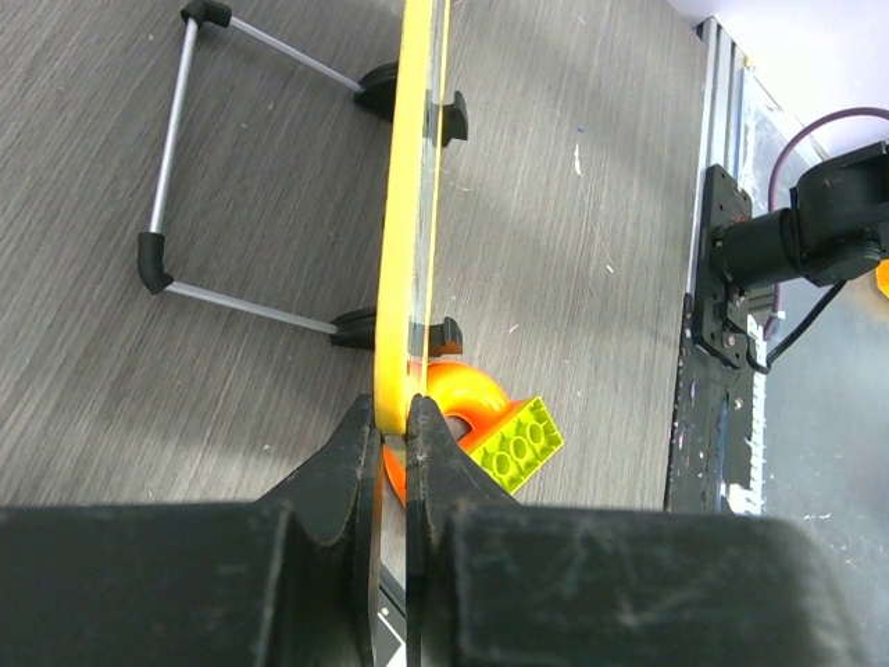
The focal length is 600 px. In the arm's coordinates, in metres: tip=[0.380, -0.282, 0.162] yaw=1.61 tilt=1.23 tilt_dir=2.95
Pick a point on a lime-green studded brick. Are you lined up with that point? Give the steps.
Lime-green studded brick: pixel (524, 441)
Spot straight below the gripper: (219, 456)
Gap right in the picture ≈ 0.159 m
Gap up in the picture ≈ 0.014 m
Picture right, in the arm's axes = (cos(yaw), sin(yaw)) = (cos(1.61), sin(1.61)) = (-0.039, 0.999)
Picture up, in the arm's axes = (-sin(yaw), cos(yaw)) = (-0.999, -0.039)
Move = gap right × picture right + gap up × picture up = 0.159 × (-0.039, 0.999) + 0.014 × (-0.999, -0.039) = (-0.020, 0.158) m
Goal = tip + move = (0.380, -0.282) + (-0.020, 0.158) = (0.360, -0.124) m
Distance to move = √((-0.020)² + 0.158²) = 0.159 m
Lined up (within 0.02 m)? 0.159 ≥ 0.02, so no
